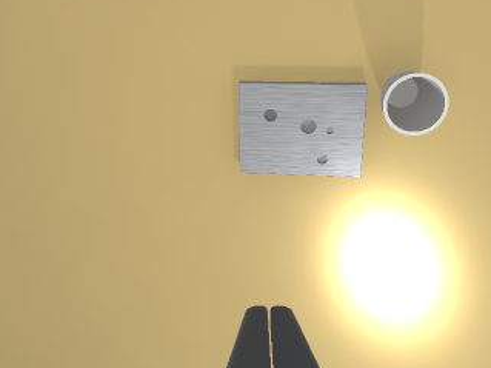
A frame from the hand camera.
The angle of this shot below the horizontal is 67°.
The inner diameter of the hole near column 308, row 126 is 1.4 centimetres.
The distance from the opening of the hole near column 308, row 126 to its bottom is 0.7 centimetres.
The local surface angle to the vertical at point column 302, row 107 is 90°.
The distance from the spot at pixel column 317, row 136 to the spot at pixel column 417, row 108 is 9.0 centimetres.
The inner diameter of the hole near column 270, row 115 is 1.2 centimetres.
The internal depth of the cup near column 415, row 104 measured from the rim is 5.9 centimetres.
